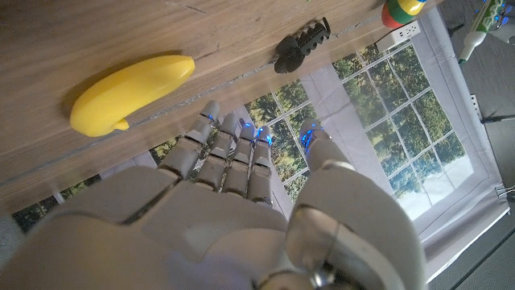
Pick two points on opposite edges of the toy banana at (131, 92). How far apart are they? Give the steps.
Actual size ≈ 13.7 cm
Opposite edges: (75, 130), (186, 56)
Apparent size = √((186 − 75)² + (130 − 56)²) = 133 px
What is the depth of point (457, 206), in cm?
74.8
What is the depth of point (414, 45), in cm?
74.6
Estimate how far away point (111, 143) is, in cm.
34.5
